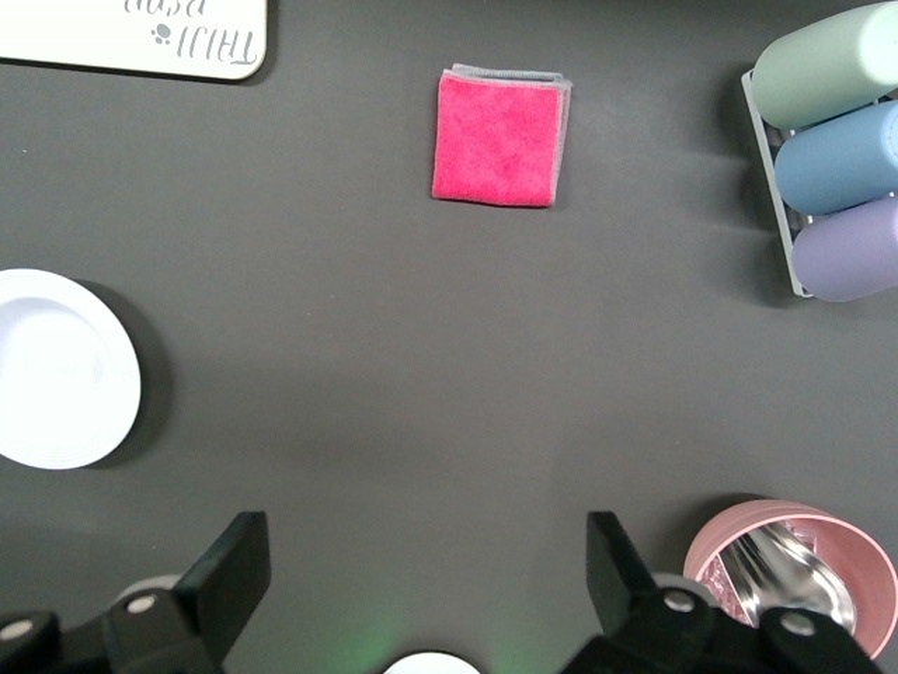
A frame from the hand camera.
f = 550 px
How far should the jaws open to grab the pink cloth located at x=501, y=138? Roughly is fine. Reply in plain English. Probably around 12 cm.
The pink cloth located at x=501, y=138 is how far from the pink bowl located at x=793, y=576? Roughly is fine. Reply in plain English. approx 55 cm
camera to the white plate located at x=58, y=369 distance pls
Roughly is fine. Reply in plain English. 60 cm, roughly.
